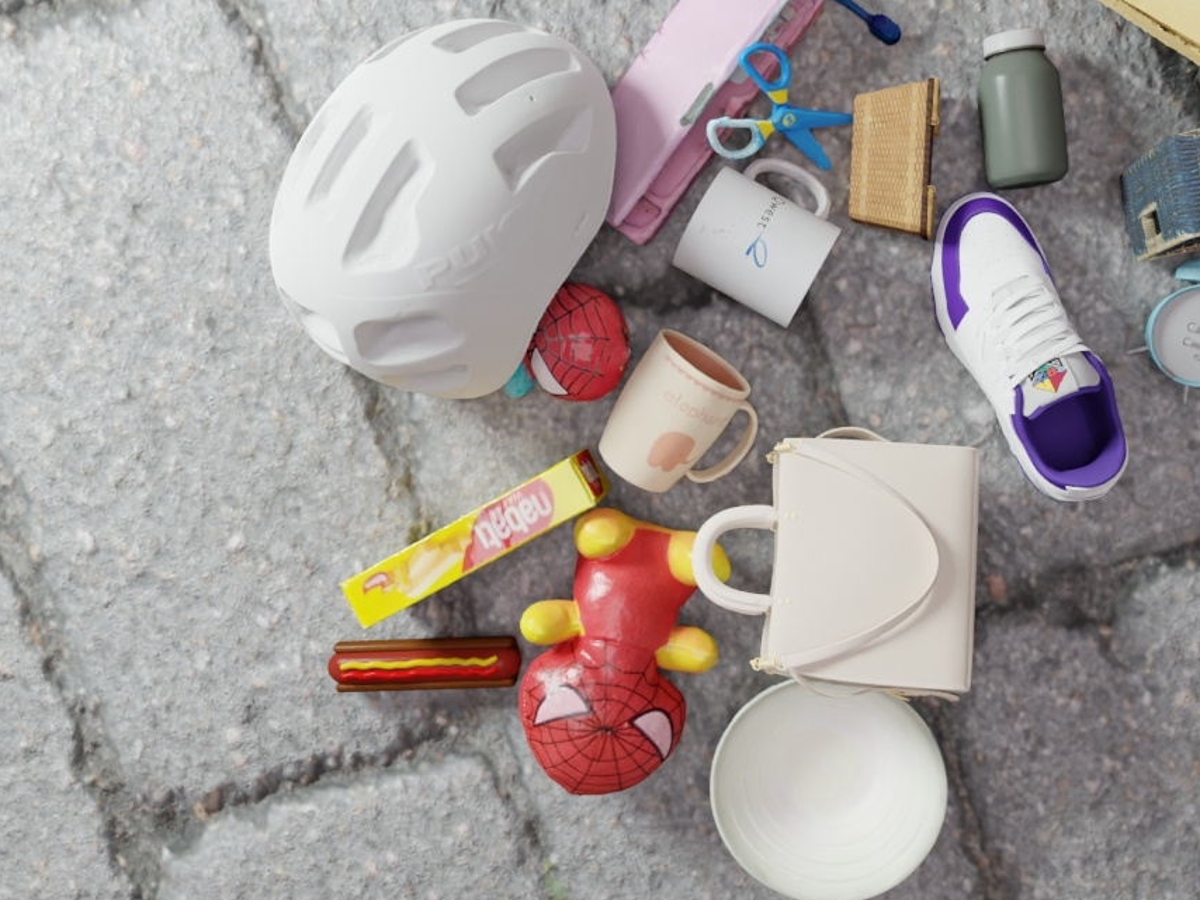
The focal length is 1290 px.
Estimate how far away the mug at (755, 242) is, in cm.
95.9
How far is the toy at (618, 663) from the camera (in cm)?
97.5
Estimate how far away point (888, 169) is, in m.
0.922
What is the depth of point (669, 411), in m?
0.931
